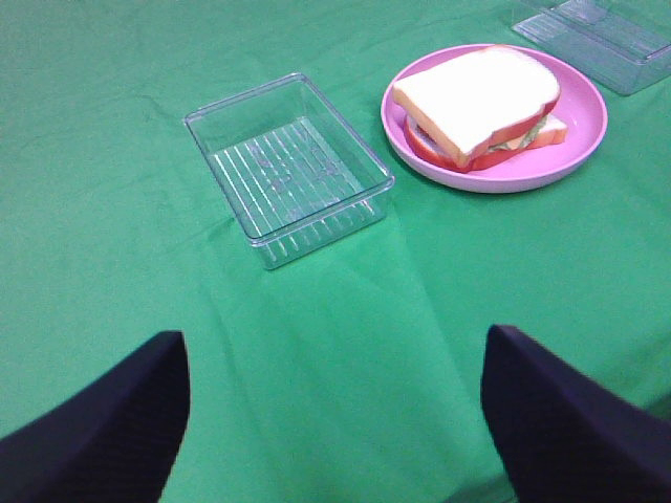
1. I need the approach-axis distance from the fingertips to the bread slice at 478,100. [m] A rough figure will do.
Approx. 0.39 meters.
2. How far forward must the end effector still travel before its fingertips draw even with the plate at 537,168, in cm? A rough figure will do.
Approx. 37 centimeters.
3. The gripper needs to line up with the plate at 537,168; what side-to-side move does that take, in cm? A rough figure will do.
Right by 19 centimeters.
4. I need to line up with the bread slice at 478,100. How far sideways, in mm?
Right by 141 millimeters.
